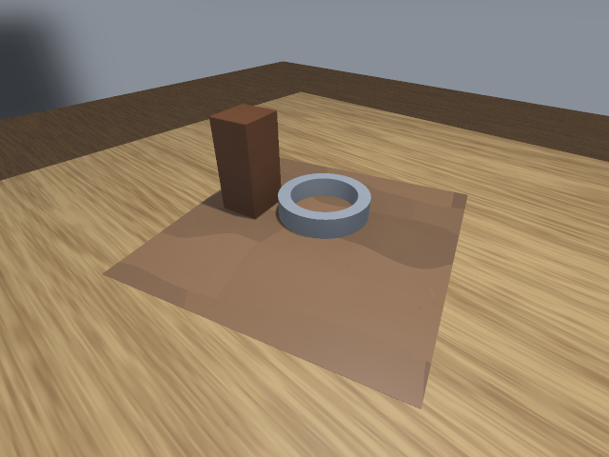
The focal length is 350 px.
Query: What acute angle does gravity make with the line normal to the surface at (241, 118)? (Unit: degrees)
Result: 2
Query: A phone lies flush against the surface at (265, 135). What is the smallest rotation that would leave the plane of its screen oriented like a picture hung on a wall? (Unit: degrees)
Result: 0
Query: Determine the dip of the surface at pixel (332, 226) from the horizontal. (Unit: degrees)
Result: 90
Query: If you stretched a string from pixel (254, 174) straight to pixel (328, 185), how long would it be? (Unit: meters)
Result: 0.102
